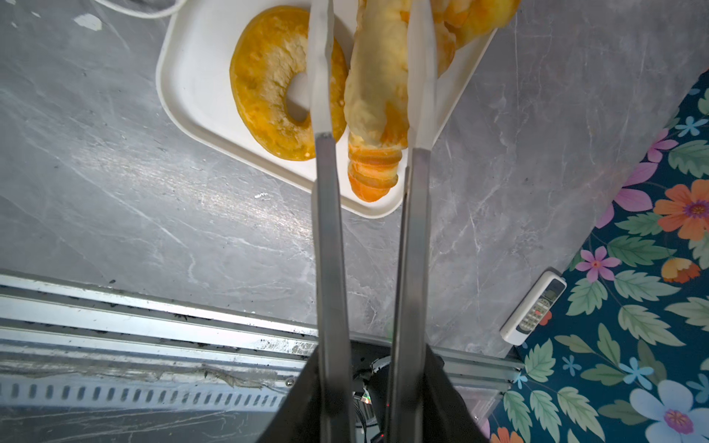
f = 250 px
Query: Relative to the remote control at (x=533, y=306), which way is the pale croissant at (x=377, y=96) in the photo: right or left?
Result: left
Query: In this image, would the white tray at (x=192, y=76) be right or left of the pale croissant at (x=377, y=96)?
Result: left
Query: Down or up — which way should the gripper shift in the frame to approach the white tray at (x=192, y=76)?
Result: up
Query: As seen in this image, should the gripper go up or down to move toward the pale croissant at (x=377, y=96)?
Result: up
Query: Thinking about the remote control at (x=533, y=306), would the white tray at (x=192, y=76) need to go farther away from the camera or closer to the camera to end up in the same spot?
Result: farther
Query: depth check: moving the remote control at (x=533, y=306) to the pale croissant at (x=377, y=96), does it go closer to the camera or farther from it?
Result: closer
